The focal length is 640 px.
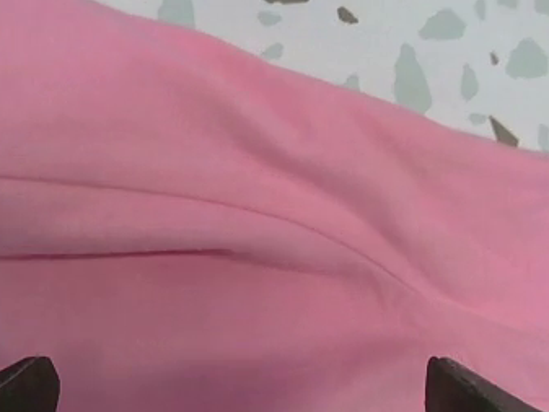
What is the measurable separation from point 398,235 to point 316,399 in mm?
69

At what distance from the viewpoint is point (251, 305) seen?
0.22 metres

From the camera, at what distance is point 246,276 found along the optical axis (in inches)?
8.73

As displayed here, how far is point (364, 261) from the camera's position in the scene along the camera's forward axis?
0.778ft

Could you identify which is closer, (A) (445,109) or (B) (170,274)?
(B) (170,274)

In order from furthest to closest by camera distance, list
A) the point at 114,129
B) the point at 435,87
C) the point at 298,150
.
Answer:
the point at 435,87
the point at 298,150
the point at 114,129

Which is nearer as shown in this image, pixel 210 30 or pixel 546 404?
pixel 210 30

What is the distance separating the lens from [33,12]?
20.3cm

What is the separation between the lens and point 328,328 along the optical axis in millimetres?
231

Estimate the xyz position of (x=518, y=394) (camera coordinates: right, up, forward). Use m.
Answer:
(0.102, -0.079, 0.258)

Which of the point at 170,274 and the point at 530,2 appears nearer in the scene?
the point at 170,274

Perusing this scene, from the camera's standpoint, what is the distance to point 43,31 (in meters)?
0.20

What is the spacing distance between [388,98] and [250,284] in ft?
0.29

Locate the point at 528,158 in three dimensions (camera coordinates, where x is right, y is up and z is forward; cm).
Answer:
(10.5, 1.9, 26.4)

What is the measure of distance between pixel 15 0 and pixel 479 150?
0.576 feet

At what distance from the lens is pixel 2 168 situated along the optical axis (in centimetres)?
19.7

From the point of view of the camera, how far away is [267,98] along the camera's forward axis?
0.747 feet

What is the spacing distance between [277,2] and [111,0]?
0.189 feet

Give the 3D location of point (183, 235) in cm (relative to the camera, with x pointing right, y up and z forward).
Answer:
(-3.1, -1.0, 21.5)

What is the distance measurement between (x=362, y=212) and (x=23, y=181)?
11.8 cm

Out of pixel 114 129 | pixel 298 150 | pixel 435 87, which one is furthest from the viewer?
pixel 435 87

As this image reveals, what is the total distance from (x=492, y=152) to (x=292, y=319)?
0.352 feet

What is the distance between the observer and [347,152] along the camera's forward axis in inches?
9.32
